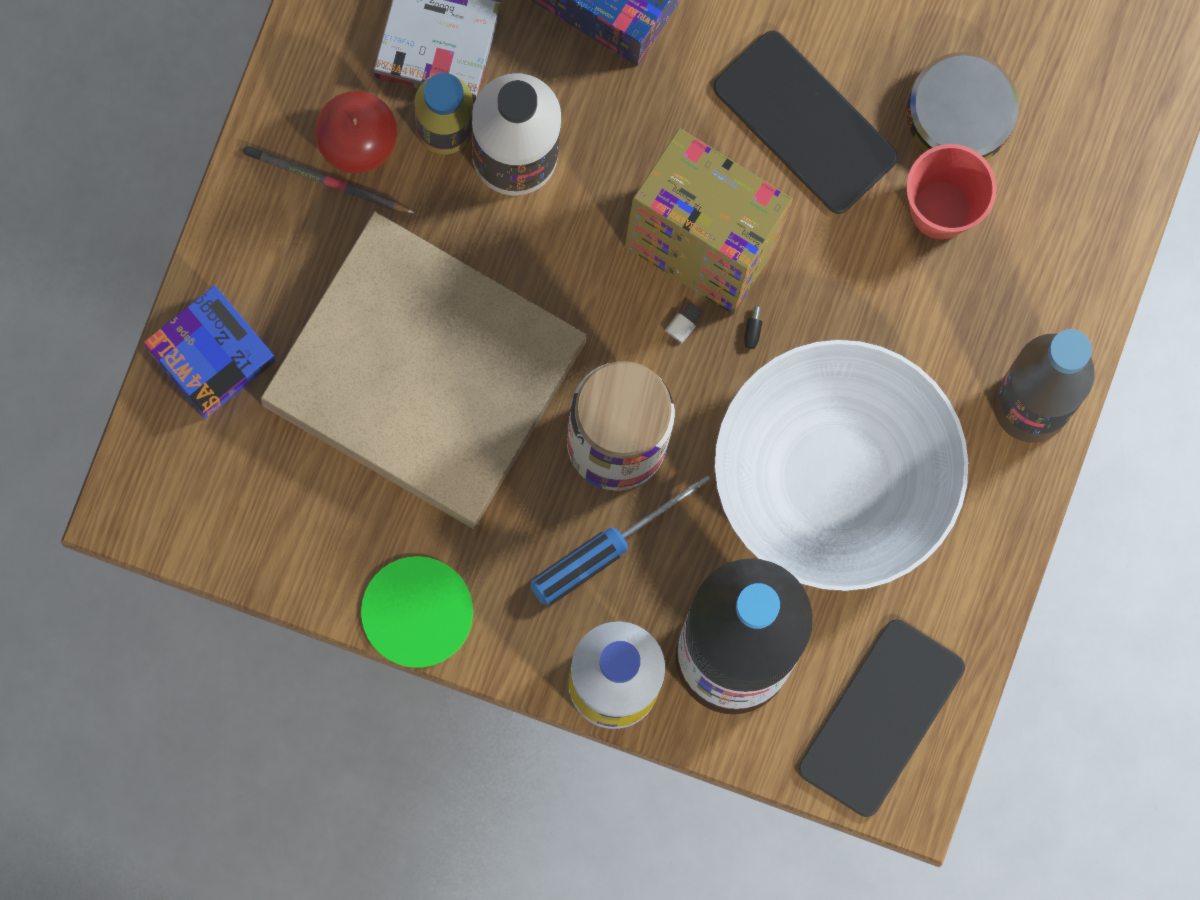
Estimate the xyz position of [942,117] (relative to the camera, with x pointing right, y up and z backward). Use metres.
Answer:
(0.267, 0.259, -3.516)

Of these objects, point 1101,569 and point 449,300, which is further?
point 1101,569

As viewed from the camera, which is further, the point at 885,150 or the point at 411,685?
the point at 411,685

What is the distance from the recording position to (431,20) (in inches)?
138.78

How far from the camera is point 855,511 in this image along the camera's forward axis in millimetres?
3494

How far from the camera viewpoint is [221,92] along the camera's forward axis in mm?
4481

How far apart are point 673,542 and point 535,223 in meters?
0.27

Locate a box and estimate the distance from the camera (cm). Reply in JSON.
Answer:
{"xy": [209, 352], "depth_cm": 347.3}

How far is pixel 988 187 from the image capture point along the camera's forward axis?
3.48 m

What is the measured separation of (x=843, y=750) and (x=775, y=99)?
514 millimetres

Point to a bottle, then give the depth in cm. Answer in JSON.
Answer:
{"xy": [616, 675], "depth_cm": 332.5}

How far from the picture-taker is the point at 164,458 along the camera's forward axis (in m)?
3.49

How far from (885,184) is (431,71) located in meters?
0.37

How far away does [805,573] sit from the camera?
3.45 meters

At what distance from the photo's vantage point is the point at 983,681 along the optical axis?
3.48m

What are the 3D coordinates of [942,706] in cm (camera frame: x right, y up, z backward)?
(26.3, -19.7, -346.9)

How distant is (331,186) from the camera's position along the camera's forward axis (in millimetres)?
3523

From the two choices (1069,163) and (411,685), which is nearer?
(1069,163)

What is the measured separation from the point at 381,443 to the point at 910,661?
1.441 feet
